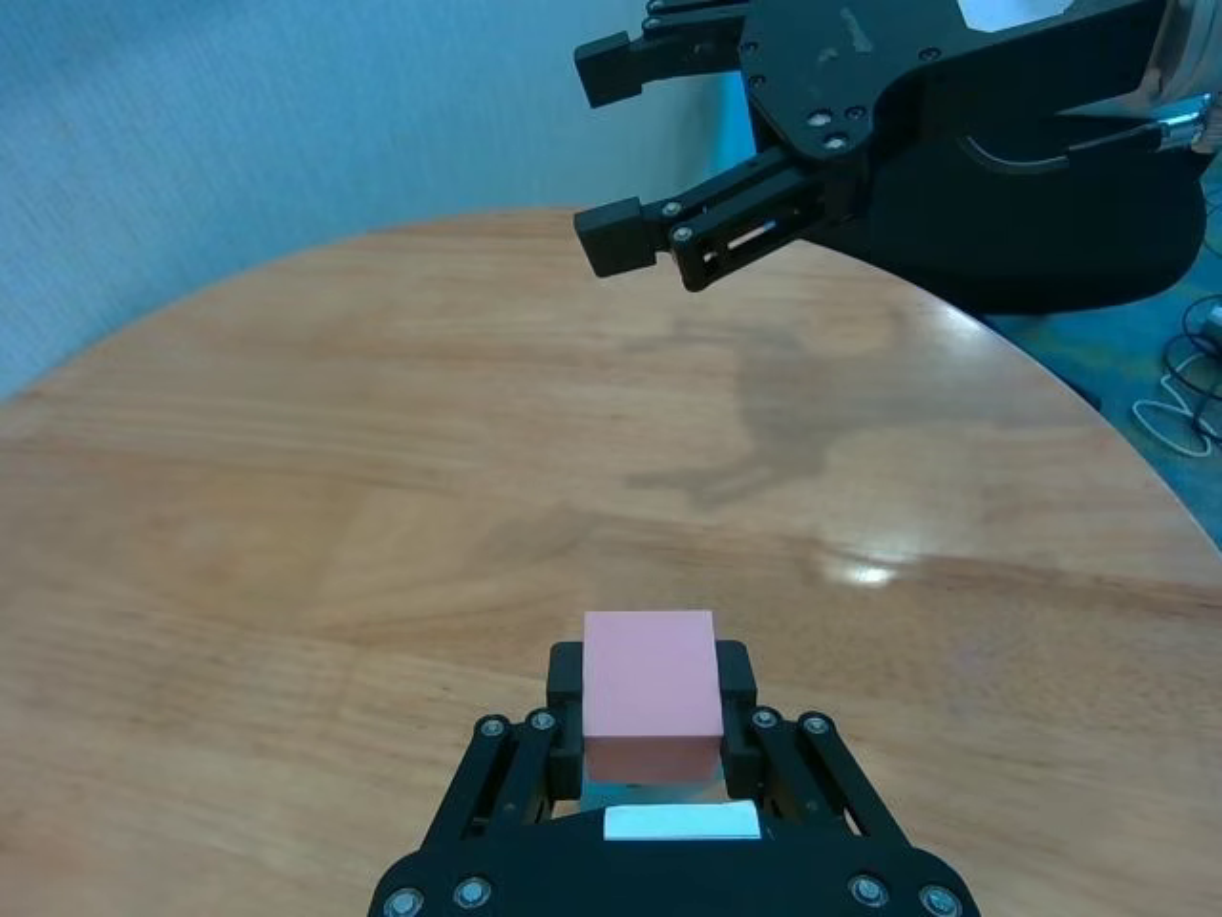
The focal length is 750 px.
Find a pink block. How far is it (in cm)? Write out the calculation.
Position in the image: (652, 696)
Endpoints: (652, 612), (652, 782)
Apparent size = 782 - 612 = 170 px
Real size ≈ 3.7 cm
Distance = focal length × real size / apparent size = 750 × 3.7 / 170 = 16.3 cm
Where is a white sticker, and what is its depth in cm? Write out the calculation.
Position in the image: (701, 820)
Endpoints: (604, 820), (757, 820)
Apparent size = 757 - 604 = 153 px
Real size ≈ 2.2 cm
Distance = focal length × real size / apparent size = 750 × 2.2 / 153 = 10.8 cm
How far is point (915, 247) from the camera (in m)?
0.95
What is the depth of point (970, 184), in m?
1.02
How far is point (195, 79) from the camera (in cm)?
44.6
